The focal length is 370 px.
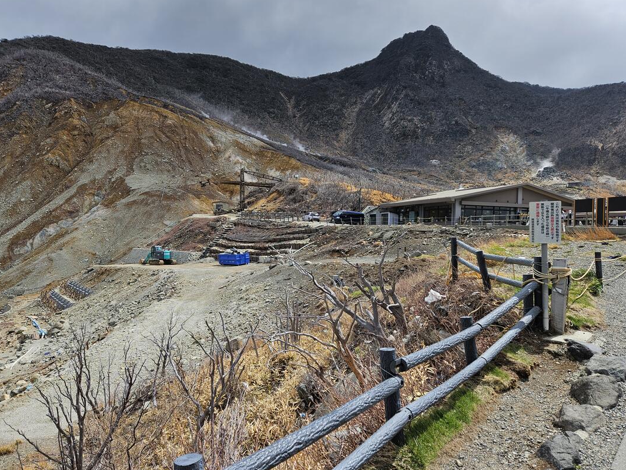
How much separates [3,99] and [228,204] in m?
43.3

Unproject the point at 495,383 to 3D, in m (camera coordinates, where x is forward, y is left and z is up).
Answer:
(4.34, -2.13, -1.73)

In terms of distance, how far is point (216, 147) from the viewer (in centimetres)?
6386

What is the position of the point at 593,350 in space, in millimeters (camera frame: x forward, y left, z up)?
(4804, -3608, -1480)

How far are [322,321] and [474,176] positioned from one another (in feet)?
253

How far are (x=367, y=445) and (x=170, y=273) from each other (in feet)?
75.2

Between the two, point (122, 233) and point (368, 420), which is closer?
point (368, 420)

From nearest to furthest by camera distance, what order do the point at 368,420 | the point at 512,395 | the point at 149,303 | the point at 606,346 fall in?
the point at 368,420, the point at 512,395, the point at 606,346, the point at 149,303

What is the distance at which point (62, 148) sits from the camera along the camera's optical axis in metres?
52.7

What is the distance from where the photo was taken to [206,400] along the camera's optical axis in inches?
230

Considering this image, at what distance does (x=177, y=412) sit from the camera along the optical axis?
5764 millimetres

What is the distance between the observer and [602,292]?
756 centimetres

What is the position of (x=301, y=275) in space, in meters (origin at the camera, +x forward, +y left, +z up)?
(17.64, 0.53, -1.90)

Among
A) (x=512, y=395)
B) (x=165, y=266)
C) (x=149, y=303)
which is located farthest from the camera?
(x=165, y=266)

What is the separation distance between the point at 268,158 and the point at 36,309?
4561 cm

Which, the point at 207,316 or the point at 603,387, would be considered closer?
the point at 603,387

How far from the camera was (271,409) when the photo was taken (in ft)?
16.5

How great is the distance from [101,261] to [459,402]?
3869 centimetres

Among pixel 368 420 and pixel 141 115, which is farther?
pixel 141 115

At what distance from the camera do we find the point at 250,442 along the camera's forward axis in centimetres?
450

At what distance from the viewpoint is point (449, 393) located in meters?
3.87

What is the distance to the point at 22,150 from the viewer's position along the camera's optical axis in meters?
52.5

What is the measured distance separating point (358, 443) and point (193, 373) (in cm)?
530
